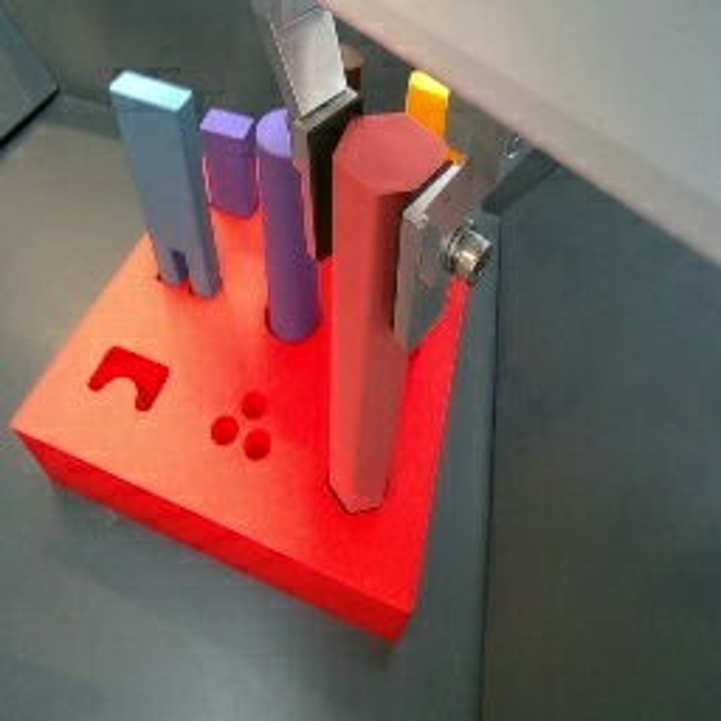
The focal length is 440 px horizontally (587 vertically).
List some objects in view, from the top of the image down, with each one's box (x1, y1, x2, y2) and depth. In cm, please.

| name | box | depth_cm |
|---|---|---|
| yellow block | [406, 70, 462, 163] | 24.9 |
| blue rectangular peg | [110, 70, 220, 299] | 22.2 |
| purple cylinder | [256, 110, 318, 341] | 24.8 |
| purple rectangular block | [200, 110, 259, 217] | 29.9 |
| red block with holes | [11, 214, 465, 639] | 25.1 |

